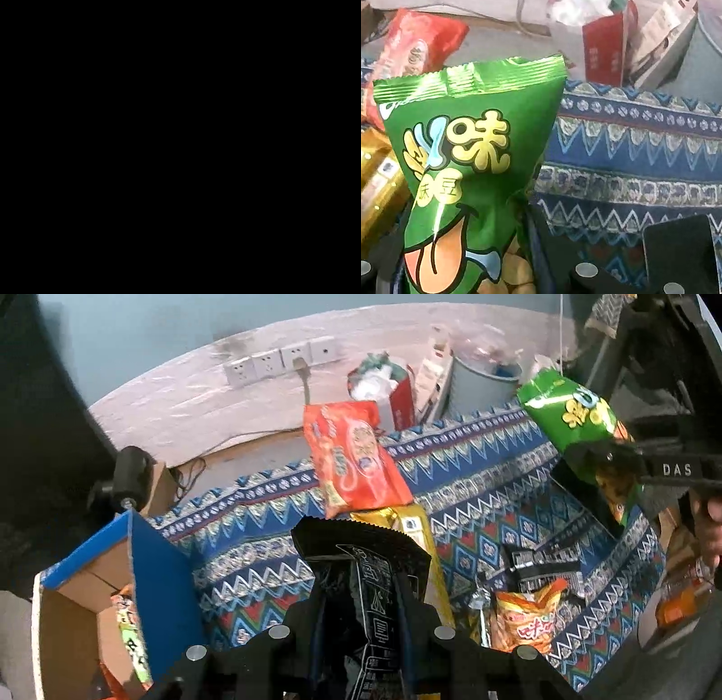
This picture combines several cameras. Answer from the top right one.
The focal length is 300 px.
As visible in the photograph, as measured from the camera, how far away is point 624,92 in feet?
1.039

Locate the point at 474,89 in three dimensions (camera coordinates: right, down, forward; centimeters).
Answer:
(-2.1, -1.8, 9.2)

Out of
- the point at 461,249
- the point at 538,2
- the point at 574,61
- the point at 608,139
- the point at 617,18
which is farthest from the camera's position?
the point at 538,2

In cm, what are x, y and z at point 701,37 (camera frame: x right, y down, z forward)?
(36.5, -22.8, 56.8)

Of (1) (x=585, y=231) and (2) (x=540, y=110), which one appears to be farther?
(1) (x=585, y=231)

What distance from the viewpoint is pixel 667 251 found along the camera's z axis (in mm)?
254

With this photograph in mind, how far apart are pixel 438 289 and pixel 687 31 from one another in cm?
73.6

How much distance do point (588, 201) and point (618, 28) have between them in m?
0.457

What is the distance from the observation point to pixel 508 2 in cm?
81.8

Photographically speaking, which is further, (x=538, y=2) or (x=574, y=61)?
(x=538, y=2)

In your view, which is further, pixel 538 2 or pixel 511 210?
pixel 538 2

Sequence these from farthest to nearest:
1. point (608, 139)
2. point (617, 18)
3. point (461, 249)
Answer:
point (617, 18) → point (608, 139) → point (461, 249)

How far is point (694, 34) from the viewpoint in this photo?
60.0 cm

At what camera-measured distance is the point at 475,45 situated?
86.8 cm

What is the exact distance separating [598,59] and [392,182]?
53.5 centimetres

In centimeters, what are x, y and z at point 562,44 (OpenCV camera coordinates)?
(5.3, -22.5, 65.0)

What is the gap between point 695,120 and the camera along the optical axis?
1.006ft

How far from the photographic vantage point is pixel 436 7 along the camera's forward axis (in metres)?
0.875

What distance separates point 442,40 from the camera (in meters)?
0.294

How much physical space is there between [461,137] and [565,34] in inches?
22.90

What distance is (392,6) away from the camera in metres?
0.890

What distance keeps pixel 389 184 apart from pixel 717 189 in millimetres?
328

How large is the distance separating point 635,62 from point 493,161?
0.739m
